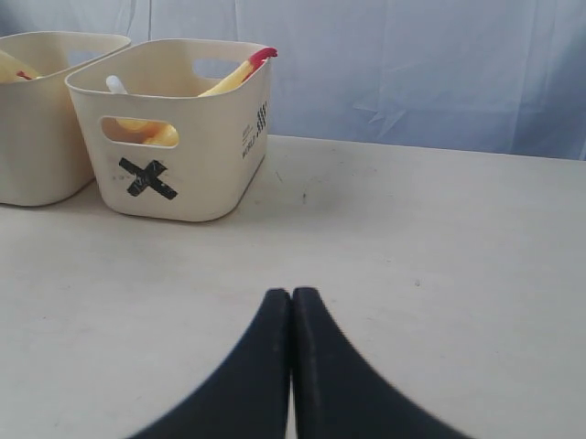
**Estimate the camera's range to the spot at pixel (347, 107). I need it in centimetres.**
Looks like 79.9 centimetres.

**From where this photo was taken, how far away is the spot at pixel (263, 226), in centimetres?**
Around 48.9 centimetres.

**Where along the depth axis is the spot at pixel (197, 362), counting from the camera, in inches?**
The depth is 13.2 inches.

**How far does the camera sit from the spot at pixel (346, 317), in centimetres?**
Depth: 37.4 centimetres.

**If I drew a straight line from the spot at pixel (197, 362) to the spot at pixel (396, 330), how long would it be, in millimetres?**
Somewhere around 156 millimetres.

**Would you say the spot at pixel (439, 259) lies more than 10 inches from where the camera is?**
yes

